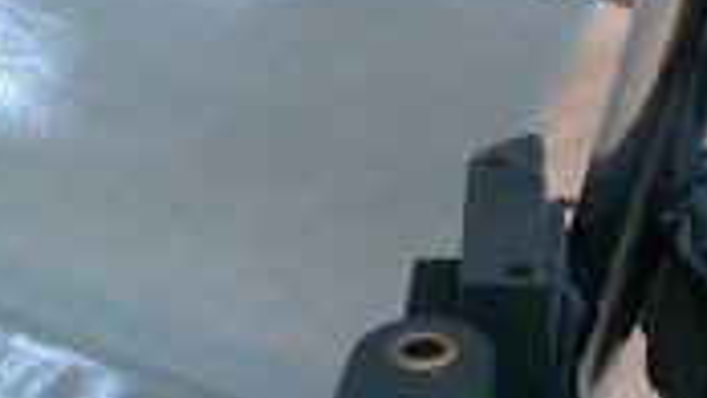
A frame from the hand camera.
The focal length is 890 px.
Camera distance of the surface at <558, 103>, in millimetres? About 274 millimetres.
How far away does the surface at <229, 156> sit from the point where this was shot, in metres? 0.236 metres.
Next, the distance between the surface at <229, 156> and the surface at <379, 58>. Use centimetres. Just about 6.8 centimetres.
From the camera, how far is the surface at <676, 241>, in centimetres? It's roughly 8.5 centimetres from the lens.
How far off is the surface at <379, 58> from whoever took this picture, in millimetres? Estimated at 280 millimetres.
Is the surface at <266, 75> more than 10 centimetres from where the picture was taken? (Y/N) Y
